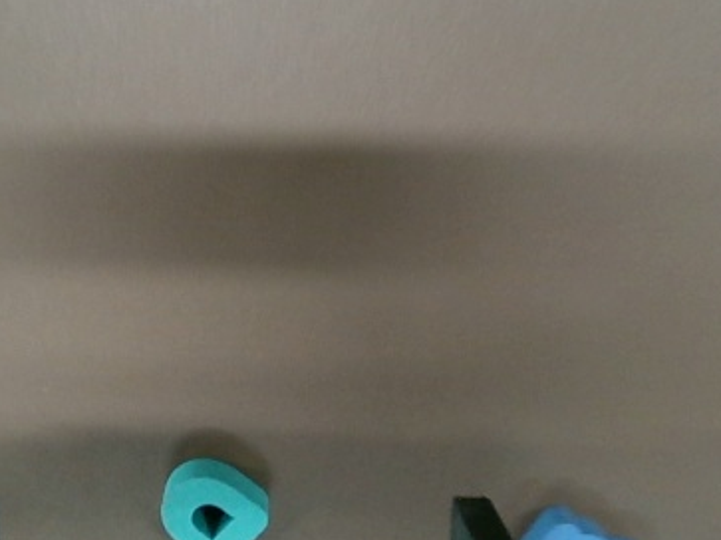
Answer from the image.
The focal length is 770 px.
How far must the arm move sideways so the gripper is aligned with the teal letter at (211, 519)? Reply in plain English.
About 0.2 inches left, I think.
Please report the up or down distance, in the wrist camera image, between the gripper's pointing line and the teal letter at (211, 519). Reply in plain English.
Go 0.7 inches down.
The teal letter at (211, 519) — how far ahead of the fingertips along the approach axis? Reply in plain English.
1.3 inches in the pointing direction.
